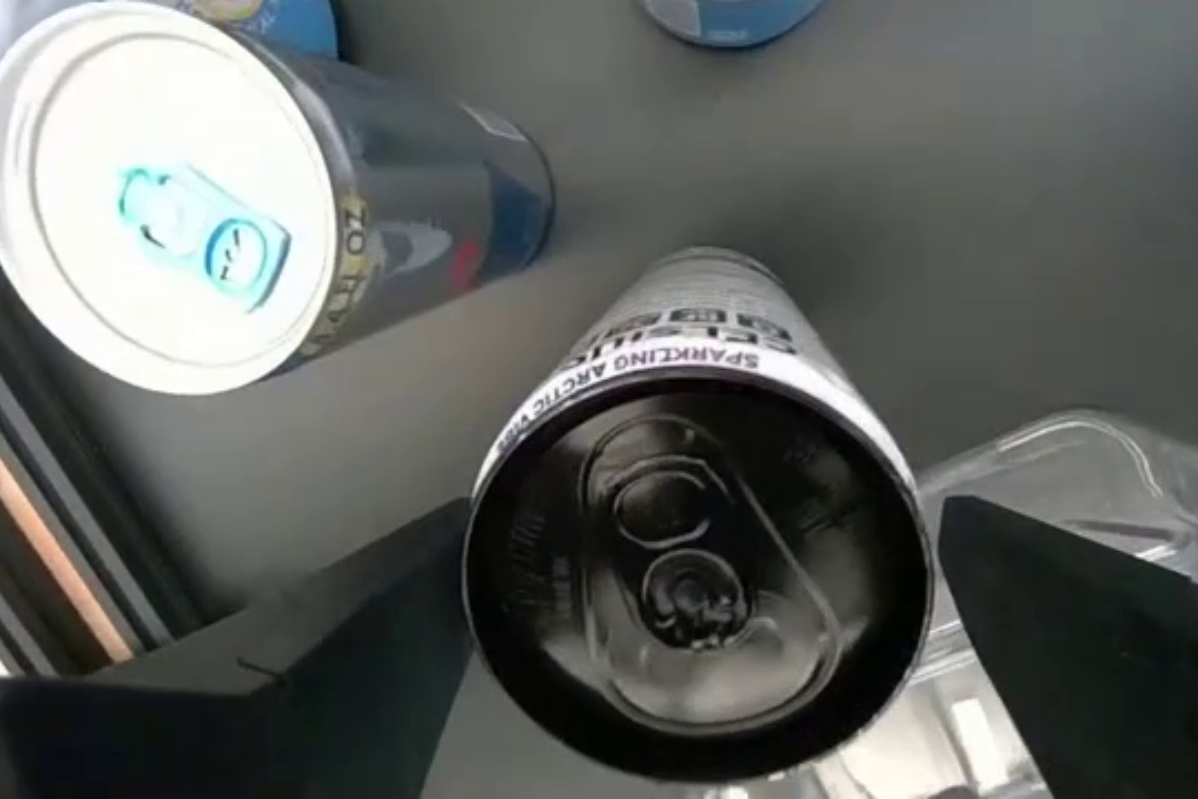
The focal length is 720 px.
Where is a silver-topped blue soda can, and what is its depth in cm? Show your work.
Location: (176, 189)
Endpoints: (184, 393), (303, 56)
Size in the image = sqrt((303 - 184)**2 + (393 - 56)**2) = 357 px
Real size ~ 5.0 cm
Depth = focal length * real size / size in the image = 720 * 5.0 / 357 = 10.1 cm
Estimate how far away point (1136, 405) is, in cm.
22.3
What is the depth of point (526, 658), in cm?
8.7
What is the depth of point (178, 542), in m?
0.28
